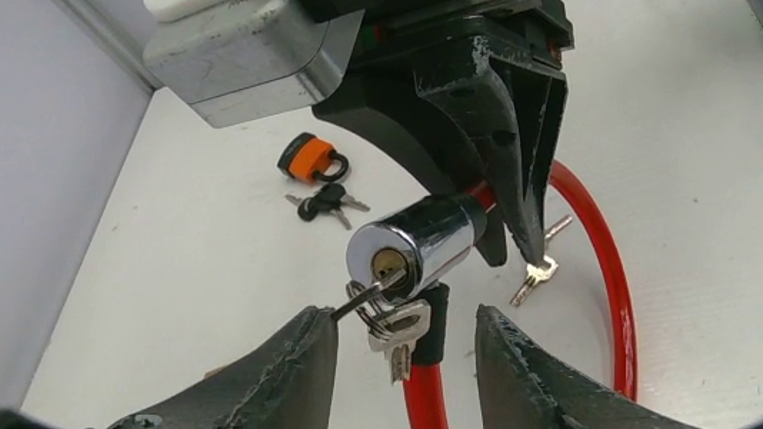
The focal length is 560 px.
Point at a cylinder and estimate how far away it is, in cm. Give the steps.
Position in the image: (410, 248)
Edges: (403, 209), (435, 279)
Span in pixels = sqrt((435 - 403)^2 + (279 - 209)^2) = 77 px
Actual span ≈ 2.3 cm
Distance = focal length * actual span / span in pixels = 560 * 2.3 / 77 = 16.7 cm
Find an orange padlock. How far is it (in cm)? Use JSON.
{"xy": [316, 159], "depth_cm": 52.2}
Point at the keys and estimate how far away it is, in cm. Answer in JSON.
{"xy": [395, 323], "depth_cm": 15.8}
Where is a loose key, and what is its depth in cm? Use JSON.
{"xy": [536, 279], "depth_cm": 37.5}
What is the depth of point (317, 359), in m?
0.122
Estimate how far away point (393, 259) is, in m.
0.156
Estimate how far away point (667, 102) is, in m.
0.408
